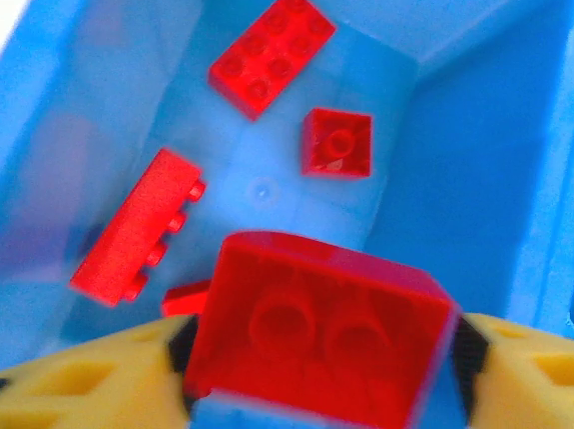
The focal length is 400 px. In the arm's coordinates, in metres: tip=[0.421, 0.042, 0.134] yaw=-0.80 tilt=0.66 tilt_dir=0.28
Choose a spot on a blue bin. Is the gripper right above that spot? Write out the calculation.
Blue bin: pixel (479, 149)
Where the gripper would land: (325, 334)
Error right in the image ≈ 0.075 m
Error up in the image ≈ 0.056 m
Image right, in the arm's axes = (cos(yaw), sin(yaw)) = (cos(-0.80), sin(-0.80)) = (0.697, -0.717)
Image up, in the arm's axes = (-sin(yaw), cos(yaw)) = (0.717, 0.697)
Move = error right × image right + error up × image up = 0.075 × (0.697, -0.717) + 0.056 × (0.717, 0.697) = (0.092, -0.015) m
Goal = tip + move = (0.421, 0.042) + (0.092, -0.015) = (0.513, 0.027) m
Distance to move = √(0.092² + (-0.015)²) = 0.093 m
Lined up (within 0.02 m)? 0.093 ≥ 0.02, so no
